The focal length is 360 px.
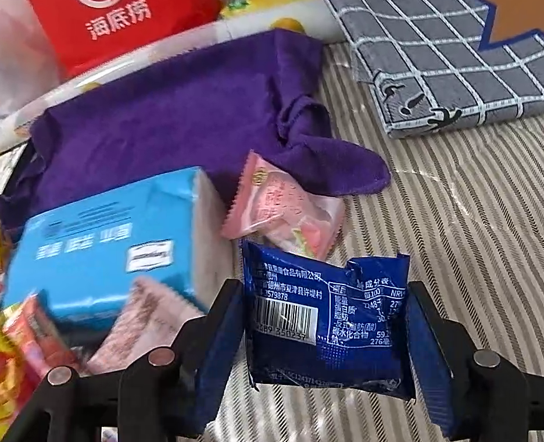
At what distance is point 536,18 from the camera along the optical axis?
0.241 m

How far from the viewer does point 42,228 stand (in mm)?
211

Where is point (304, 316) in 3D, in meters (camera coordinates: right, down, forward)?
(0.009, 0.028, 0.103)

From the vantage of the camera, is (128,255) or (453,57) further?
(453,57)

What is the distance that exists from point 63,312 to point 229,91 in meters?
0.252

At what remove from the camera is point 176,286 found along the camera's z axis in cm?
16.3

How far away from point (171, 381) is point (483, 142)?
263mm

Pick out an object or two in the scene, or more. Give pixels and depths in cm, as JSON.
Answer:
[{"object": "purple towel", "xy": [178, 116], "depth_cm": 33.9}, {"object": "light blue box", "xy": [108, 244], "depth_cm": 18.4}, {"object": "dark blue snack packet", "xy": [326, 320], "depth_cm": 10.1}, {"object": "pink peach packet", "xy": [285, 212], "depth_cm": 20.1}, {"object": "folded grey checked cloth", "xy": [457, 29], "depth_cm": 26.9}]

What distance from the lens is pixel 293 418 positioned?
16.5 cm

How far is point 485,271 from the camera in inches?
7.08

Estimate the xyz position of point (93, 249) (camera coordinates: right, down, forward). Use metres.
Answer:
(-0.102, 0.017, 0.185)

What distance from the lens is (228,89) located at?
337 millimetres

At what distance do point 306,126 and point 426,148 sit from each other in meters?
0.092

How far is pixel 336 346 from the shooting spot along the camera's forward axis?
100 mm

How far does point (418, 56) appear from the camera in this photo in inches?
9.80

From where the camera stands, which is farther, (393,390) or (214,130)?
(214,130)

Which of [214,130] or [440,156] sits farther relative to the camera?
[214,130]

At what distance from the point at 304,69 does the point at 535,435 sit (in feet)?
1.071
